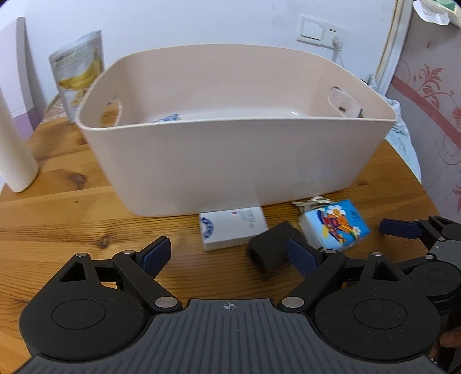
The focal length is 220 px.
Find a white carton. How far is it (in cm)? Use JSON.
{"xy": [223, 229], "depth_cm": 18.8}
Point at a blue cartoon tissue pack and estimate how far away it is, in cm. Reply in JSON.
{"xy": [335, 226], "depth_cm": 18.5}
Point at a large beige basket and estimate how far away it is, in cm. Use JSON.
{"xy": [261, 133], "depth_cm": 12.8}
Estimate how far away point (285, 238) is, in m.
0.163
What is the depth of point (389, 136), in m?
0.487
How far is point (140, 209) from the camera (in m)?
0.185
